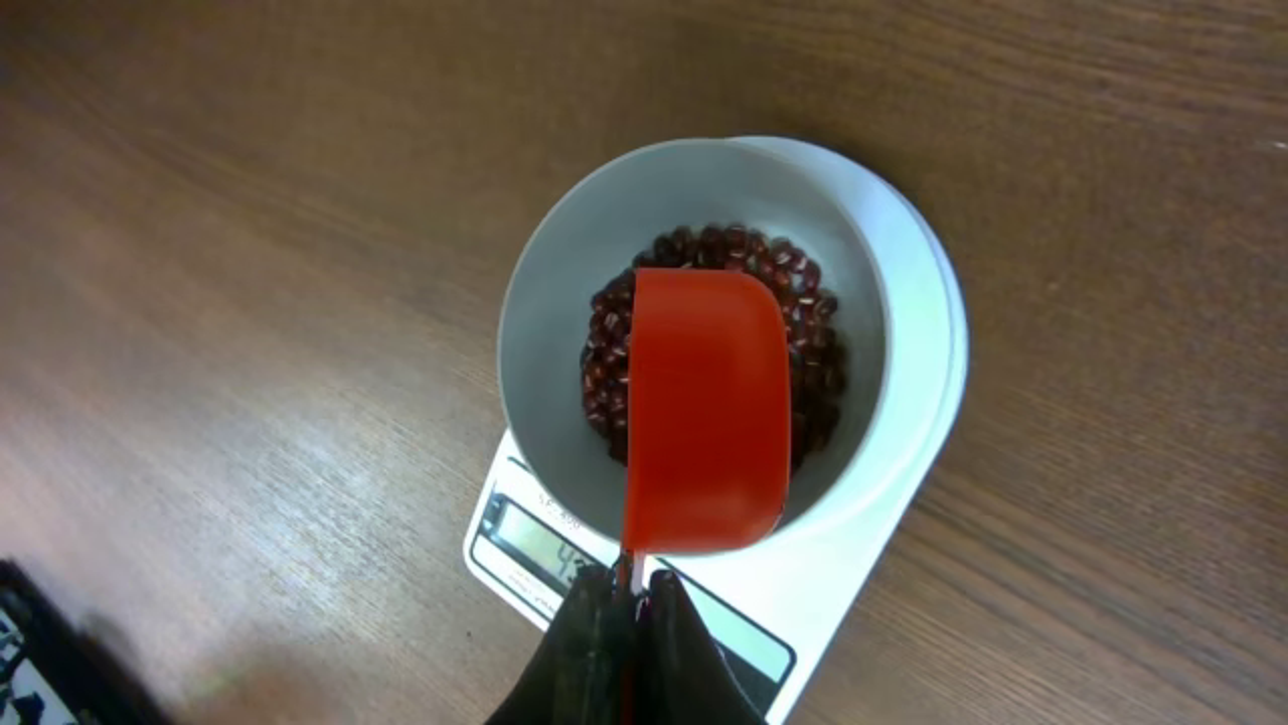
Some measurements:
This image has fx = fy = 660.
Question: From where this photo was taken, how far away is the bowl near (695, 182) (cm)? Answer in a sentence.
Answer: The bowl near (695, 182) sits 20.7cm from the camera.

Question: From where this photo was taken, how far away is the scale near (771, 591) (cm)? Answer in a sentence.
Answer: The scale near (771, 591) sits 23.3cm from the camera.

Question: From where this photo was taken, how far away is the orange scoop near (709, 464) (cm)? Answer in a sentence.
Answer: The orange scoop near (709, 464) sits 9.4cm from the camera.

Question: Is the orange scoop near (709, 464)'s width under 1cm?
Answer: No.

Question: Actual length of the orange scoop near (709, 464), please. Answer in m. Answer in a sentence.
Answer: The real-world length of the orange scoop near (709, 464) comes to approximately 0.045m.

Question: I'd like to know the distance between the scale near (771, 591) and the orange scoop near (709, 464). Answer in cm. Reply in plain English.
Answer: Straight-line distance, the scale near (771, 591) to the orange scoop near (709, 464): 15.8cm.

